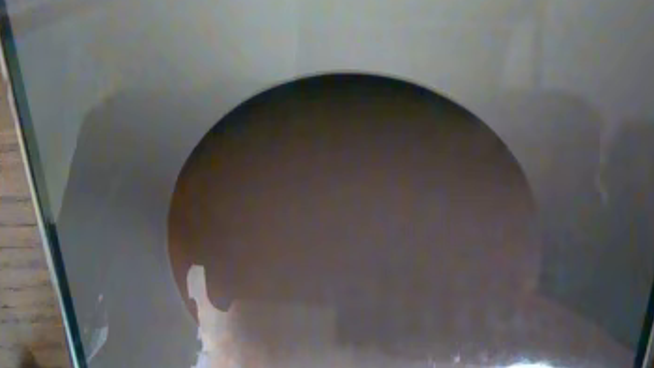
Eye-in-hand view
Q1. Range to the point at <412, 157>?
(1) 8cm
(2) 28cm
(3) 4cm
(4) 15cm
A1. 1

Q2. Tell me the distance from the viewpoint to the point at <301, 139>.
(1) 8cm
(2) 5cm
A2. 1

Q3. Say whether the point at <99, 71> is located less than 14cm from the camera that shot this.
(1) Yes
(2) No
A3. 1

Q4. Tell me how far it is between the point at <159, 34> and the point at <301, 139>. Roughly is fine.
A4. 2cm

Q5. Quick check: how far is the point at <99, 71> from the point at <412, 157>?
(1) 8cm
(2) 4cm
(3) 18cm
(4) 40cm
A5. 2

